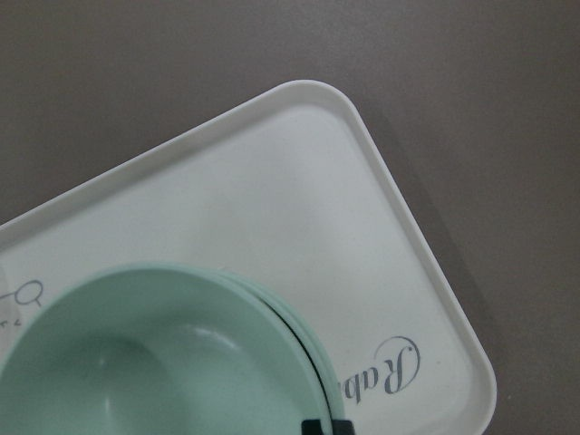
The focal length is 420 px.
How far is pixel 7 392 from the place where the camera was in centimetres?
18.0

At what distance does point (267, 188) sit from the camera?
252 mm

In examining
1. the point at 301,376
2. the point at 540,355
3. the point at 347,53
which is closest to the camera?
the point at 301,376

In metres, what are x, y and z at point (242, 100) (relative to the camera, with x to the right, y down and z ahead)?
(-0.030, -0.072, 0.260)

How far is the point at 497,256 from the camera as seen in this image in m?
0.237

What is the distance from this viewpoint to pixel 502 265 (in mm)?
236

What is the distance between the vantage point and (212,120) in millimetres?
252

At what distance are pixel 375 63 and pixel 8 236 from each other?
0.251 m

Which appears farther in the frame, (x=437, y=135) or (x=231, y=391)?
(x=437, y=135)

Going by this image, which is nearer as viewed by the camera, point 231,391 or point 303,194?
point 231,391

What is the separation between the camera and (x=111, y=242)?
0.846 feet

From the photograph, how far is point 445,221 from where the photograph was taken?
24.2 centimetres

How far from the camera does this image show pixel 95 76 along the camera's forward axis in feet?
0.888

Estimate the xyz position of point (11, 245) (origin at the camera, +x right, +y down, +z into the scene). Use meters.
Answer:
(-0.176, 0.018, 0.263)

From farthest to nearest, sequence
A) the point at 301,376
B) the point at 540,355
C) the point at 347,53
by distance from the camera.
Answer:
1. the point at 347,53
2. the point at 540,355
3. the point at 301,376

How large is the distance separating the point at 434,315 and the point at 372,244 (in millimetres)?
53

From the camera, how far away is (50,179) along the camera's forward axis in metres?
0.266

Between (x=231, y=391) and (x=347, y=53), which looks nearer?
(x=231, y=391)

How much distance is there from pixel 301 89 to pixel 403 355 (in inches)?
6.49

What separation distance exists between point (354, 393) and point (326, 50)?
204 mm

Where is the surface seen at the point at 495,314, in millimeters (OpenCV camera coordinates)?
(114, 55, 234)

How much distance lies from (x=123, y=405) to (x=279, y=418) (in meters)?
0.078

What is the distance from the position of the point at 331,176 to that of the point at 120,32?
6.59 inches
